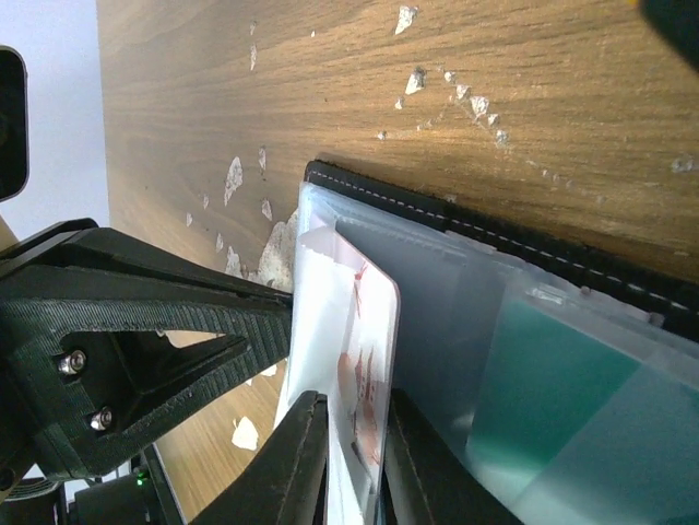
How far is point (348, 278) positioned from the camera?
100 mm

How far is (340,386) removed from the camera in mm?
106

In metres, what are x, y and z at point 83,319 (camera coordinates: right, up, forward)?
(-0.071, -0.015, 0.112)

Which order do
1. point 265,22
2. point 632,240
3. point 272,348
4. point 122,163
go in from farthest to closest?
point 122,163
point 265,22
point 272,348
point 632,240

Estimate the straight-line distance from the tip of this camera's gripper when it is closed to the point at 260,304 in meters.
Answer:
0.048

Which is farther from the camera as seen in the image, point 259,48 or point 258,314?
point 259,48

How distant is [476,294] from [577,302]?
0.019 metres

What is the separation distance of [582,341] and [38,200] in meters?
0.628

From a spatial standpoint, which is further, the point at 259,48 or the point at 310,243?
the point at 259,48

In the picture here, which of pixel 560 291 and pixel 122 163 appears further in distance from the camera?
pixel 122 163

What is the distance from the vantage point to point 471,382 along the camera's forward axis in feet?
0.273

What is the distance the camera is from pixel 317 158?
0.131 m

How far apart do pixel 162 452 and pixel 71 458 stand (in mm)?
292

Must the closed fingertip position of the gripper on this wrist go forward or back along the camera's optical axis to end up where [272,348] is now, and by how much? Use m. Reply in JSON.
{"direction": "forward", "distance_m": 0.034}

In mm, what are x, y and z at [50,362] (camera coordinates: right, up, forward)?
(-81, -27, 115)

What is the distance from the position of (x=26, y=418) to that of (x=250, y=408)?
0.300 ft

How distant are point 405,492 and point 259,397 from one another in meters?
0.133

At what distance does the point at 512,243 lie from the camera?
0.079m

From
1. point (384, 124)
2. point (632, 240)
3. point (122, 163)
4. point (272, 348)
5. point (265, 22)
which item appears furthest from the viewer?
point (122, 163)

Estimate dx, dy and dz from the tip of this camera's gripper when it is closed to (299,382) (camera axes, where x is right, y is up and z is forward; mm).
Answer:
(-15, -1, 26)

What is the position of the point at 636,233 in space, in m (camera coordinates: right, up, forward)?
(0.042, 0.005, 0.063)

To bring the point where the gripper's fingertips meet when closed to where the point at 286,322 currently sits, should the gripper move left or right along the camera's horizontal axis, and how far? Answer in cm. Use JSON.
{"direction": "left", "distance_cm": 2.0}

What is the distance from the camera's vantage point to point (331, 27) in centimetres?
12.0

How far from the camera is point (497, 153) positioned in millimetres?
81

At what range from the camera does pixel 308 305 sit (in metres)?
0.115

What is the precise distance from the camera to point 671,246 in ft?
0.195
